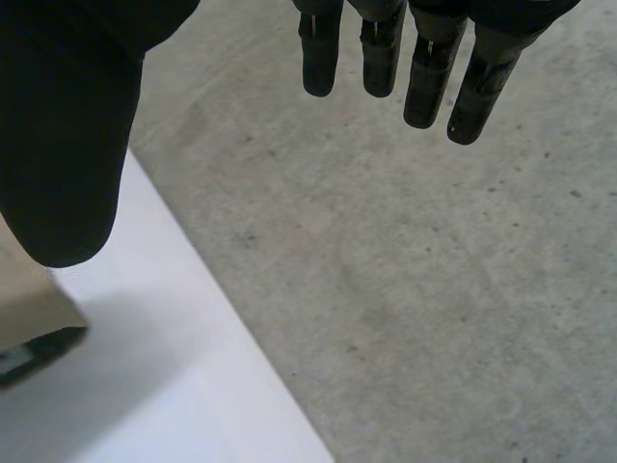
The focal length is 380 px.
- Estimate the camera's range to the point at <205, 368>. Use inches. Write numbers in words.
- Fifteen inches.
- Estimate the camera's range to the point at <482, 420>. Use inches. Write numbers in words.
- Nineteen inches.
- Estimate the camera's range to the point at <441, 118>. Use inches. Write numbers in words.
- Nineteen inches.
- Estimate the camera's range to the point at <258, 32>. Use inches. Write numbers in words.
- Twenty inches.
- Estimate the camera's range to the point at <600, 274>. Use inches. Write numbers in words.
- Eighteen inches.
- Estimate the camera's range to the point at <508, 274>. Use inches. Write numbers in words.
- Eighteen inches.
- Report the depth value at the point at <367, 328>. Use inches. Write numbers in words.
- Twenty inches.
